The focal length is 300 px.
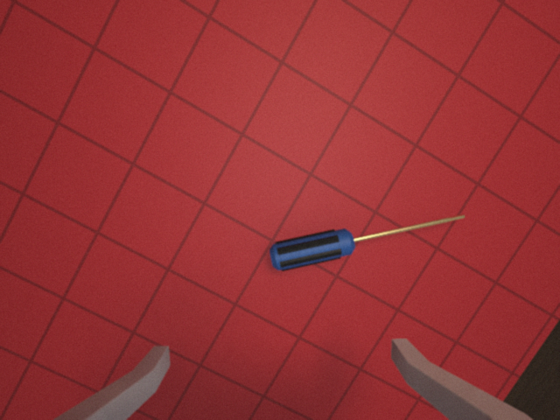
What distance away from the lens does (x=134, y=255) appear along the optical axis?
0.651 feet

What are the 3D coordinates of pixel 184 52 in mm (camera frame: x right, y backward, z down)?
(-60, -185, -98)

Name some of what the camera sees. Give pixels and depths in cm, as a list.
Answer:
- screwdriver (329,245): 18.5 cm

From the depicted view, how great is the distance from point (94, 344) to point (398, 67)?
10.87 inches

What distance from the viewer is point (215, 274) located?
203mm

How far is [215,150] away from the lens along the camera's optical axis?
0.632 feet

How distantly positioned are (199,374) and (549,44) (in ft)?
1.065

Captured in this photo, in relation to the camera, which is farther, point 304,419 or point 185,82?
point 304,419

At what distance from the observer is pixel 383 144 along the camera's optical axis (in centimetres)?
19.7

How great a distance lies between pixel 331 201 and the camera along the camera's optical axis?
200mm

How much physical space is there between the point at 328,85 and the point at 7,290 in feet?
0.826

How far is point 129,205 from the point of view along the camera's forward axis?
0.638 ft

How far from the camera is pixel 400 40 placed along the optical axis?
18.9 centimetres

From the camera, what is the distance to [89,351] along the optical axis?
20.5 centimetres

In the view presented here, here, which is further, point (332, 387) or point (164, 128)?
point (332, 387)

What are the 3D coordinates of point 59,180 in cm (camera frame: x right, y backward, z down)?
(-14.2, -19.1, -1.9)

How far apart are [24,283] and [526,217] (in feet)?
1.136
